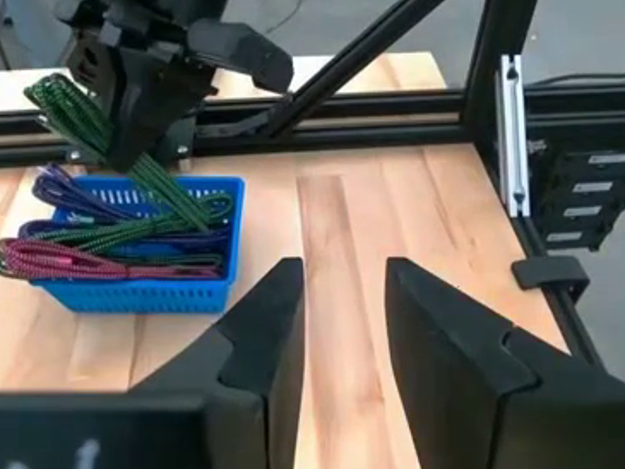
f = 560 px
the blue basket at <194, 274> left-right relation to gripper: Left.
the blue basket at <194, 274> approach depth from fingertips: 27 centimetres.
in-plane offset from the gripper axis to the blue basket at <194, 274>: 9 centimetres left and 15 centimetres down.
